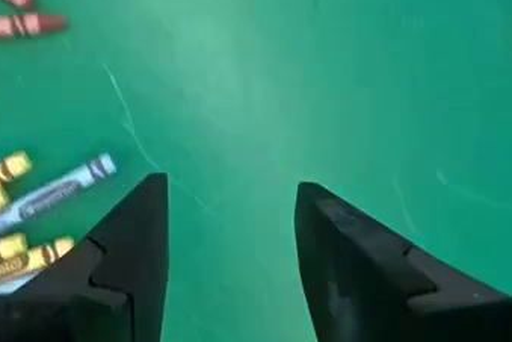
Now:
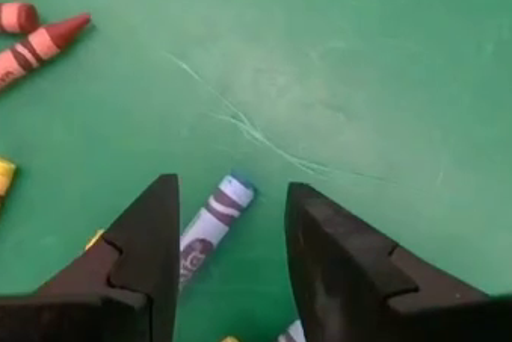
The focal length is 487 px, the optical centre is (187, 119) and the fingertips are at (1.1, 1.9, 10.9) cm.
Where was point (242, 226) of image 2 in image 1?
[102, 183]
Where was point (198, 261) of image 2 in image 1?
[71, 192]
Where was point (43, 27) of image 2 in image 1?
[36, 13]
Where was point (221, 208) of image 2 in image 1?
[96, 170]
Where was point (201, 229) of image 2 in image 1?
[80, 175]
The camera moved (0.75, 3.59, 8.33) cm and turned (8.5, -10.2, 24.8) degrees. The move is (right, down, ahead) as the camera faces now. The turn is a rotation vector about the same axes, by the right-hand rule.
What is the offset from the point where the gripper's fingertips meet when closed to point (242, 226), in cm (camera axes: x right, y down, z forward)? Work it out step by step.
In image 1: (102, 183)
Lens distortion: small
Corrected for the turn = (102, 183) rotated by (-8.5, 10.2, -24.8) degrees = (237, 268)
Parallax in y = 268 − 226 = 42 px
Pixels from centre = 268 − 119 = 149 px
Depth = (focal length × move down − pixels from centre × move ahead) ÷ parallax = (487 × 3.59 − 149 × 8.33) ÷ 42 = (1748.33 − 1241.17) ÷ 42 = 507.16 ÷ 42 = 12.1 cm
Right of the camera = (x − centre x) × depth ÷ focal length = (242 − 187) × 12.1 ÷ 487 = 1.4 cm
Down from the camera = (y − centre y) × depth ÷ focal length = (226 − 119) × 12.1 ÷ 487 = 2.7 cm
From the fingertips = (right, down, depth) − fingertips = (1.4, 2.7, 12.1) − (1.1, 1.9, 10.9) = (0.3, 0.8, 1.2) cm
Would closing now pinch that exact spot? maybe
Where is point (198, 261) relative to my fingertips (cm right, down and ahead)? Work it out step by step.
In image 1: (71, 192)
Lens distortion: small
Corrected for the turn = (71, 192) rotated by (-8.5, 10.2, -24.8) degrees = (212, 289)
Parallax in y = 289 − 261 = 28 px
Pixels from centre = 289 − 119 = 170 px
Depth = (focal length × move down − pixels from centre × move ahead) ÷ parallax = (487 × 3.59 − 170 × 8.33) ÷ 28 = (1748.33 − 1416.1) ÷ 28 = 332.23 ÷ 28 = 11.9 cm
Right of the camera = (x − centre x) × depth ÷ focal length = (198 − 187) × 11.9 ÷ 487 = 0.3 cm
Down from the camera = (y − centre y) × depth ÷ focal length = (261 − 119) × 11.9 ÷ 487 = 3.5 cm
From the fingertips = (right, down, depth) − fingertips = (0.3, 3.5, 11.9) − (1.1, 1.9, 10.9) = (-0.8, 1.6, 1.0) cm
Would closing now pinch that exact spot? maybe
